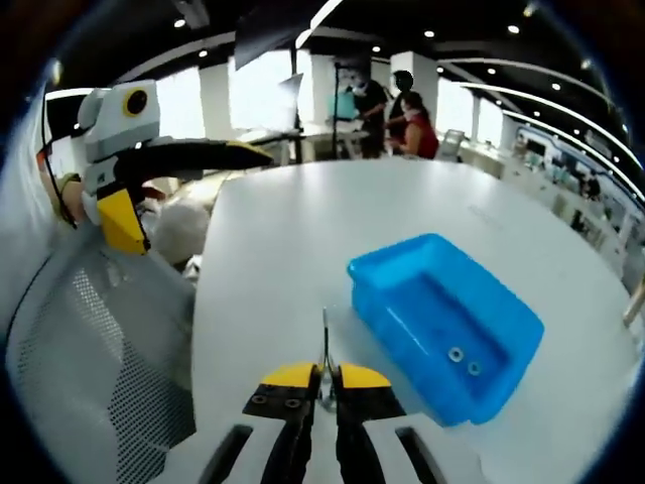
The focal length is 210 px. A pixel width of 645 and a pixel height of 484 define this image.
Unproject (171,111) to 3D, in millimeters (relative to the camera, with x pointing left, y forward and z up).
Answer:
(2788, 2413, 2698)

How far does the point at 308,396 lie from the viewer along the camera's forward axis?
7.0cm

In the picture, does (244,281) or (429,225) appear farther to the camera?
(429,225)

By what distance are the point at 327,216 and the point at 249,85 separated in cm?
399.8

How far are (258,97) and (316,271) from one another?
4061mm

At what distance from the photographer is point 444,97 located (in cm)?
302.4

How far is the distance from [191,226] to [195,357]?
2.163 ft

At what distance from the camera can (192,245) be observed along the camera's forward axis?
693mm

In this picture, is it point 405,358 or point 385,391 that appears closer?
point 385,391

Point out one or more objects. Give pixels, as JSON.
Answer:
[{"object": "tweezers", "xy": [325, 338]}]

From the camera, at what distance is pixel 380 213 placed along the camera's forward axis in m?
0.38

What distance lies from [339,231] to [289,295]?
0.473 feet

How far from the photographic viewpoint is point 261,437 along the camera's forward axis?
44 mm

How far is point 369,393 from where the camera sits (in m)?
0.07

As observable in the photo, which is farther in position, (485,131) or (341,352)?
(485,131)

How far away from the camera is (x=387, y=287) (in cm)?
22.2

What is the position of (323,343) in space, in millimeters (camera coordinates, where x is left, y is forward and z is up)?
(2, 181, -74)

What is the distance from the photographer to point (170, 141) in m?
0.14
